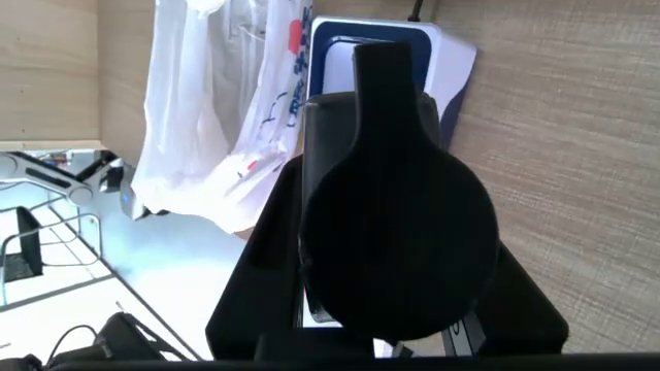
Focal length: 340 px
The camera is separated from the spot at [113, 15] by 555 millimeters.
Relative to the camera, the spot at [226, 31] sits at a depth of 368 millimeters.
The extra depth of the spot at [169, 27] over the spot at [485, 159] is 156 millimeters.
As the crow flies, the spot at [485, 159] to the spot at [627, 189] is 81 millimeters.
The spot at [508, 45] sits 228 millimeters from the camera.
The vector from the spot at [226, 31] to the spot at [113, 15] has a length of 327 millimeters.
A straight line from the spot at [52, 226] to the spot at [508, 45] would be 3356 millimeters long.
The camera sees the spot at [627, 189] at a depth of 199 millimeters.
